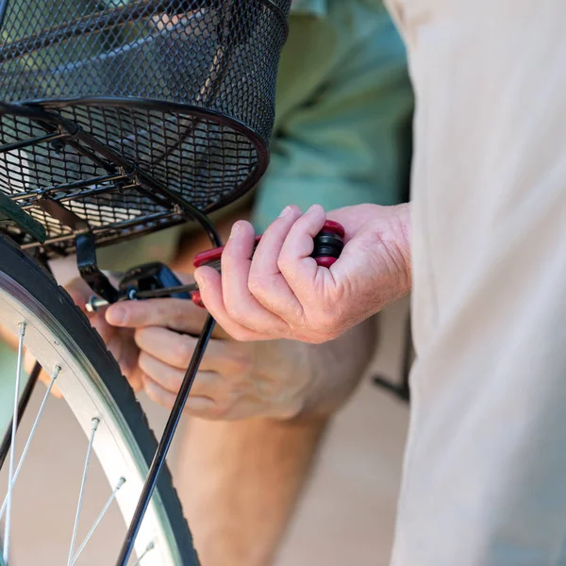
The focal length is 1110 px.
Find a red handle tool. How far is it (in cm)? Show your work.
Position in the image: (321, 252)
Opposite edges: (194, 265), (343, 237)
Size in the image = sqrt((343 - 194)^2 + (265 - 237)^2) = 152 px
True size ≈ 10.5 cm
Depth = focal length * true size / size in the image = 1110 * 10.5 / 152 = 76.7 cm
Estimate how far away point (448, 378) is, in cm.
63.3
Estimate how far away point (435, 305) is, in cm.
64.6
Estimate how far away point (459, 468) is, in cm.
62.3
